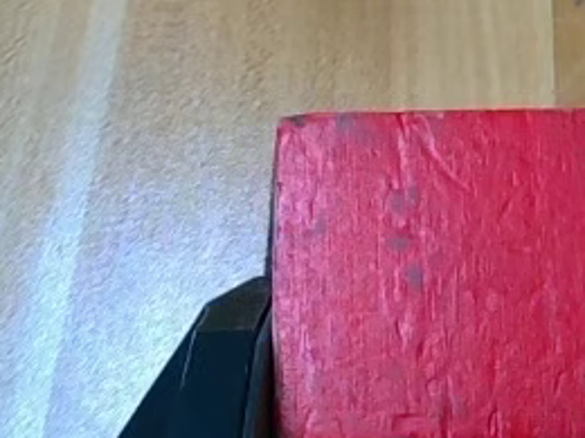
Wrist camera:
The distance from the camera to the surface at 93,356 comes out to 6 inches.
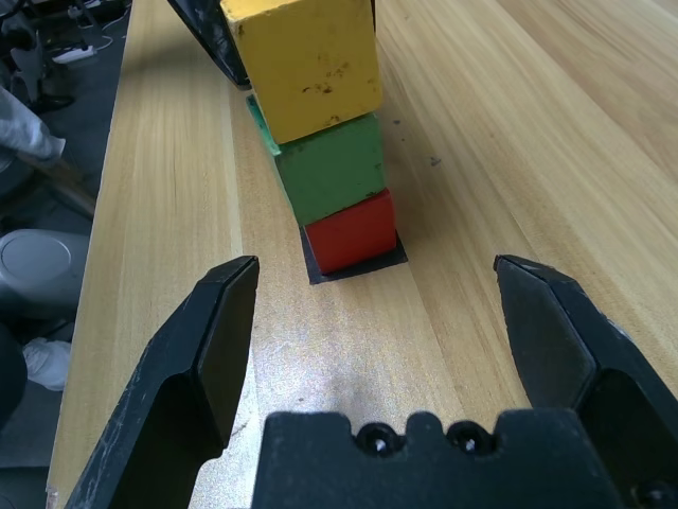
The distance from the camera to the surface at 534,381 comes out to 4 inches.
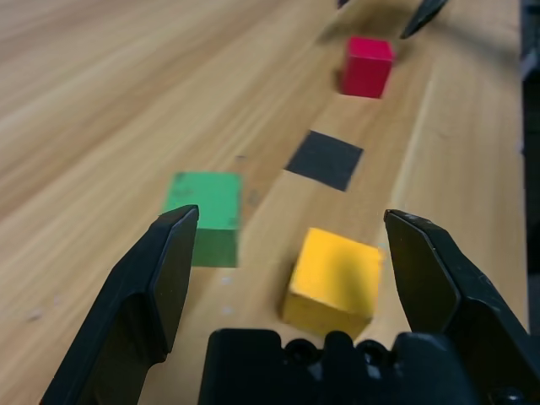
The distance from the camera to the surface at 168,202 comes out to 7 inches.
